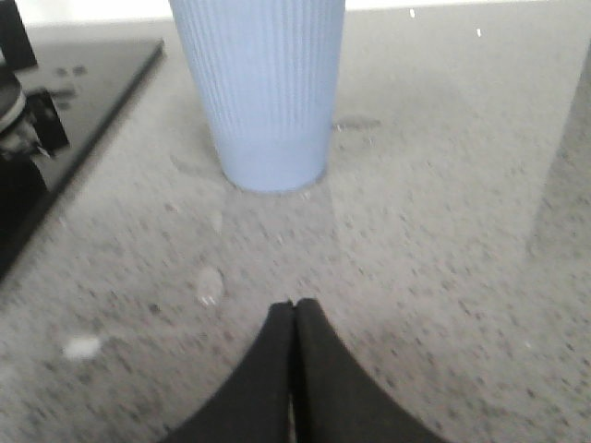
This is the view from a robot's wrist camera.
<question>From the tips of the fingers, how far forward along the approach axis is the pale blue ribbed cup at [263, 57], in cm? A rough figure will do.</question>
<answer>Roughly 9 cm</answer>
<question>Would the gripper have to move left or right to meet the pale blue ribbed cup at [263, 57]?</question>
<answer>Left</answer>
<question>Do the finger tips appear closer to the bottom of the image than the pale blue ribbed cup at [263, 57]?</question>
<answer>Yes</answer>
